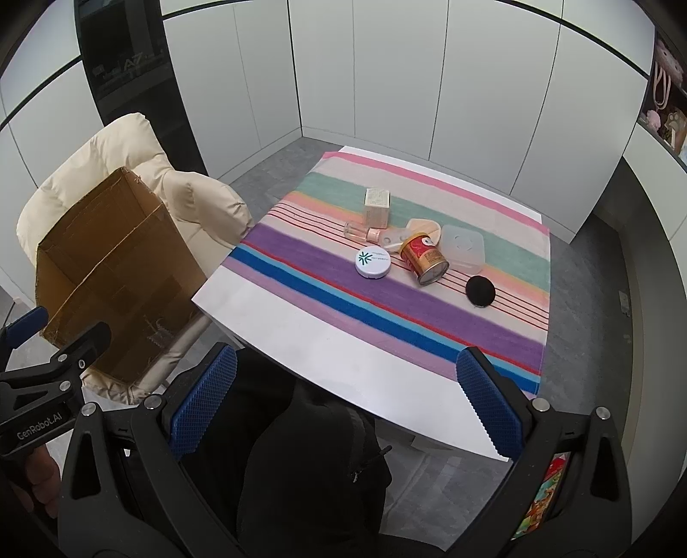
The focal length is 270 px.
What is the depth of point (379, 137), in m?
1.36
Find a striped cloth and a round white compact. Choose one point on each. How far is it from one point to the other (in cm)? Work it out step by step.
Striped cloth: pixel (296, 254), depth ≈ 44.5 cm
Round white compact: pixel (373, 260), depth ≈ 41.3 cm
Difference in the image plane ≈ 12.6 cm
Depth difference = 44.5 - 41.3 = 3.2 cm
Straight-line distance = √(difference in the image plane² + depth difference²) = √(12.6² + 3.2²) = 13.0 cm
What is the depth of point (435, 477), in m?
0.58
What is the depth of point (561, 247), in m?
1.03
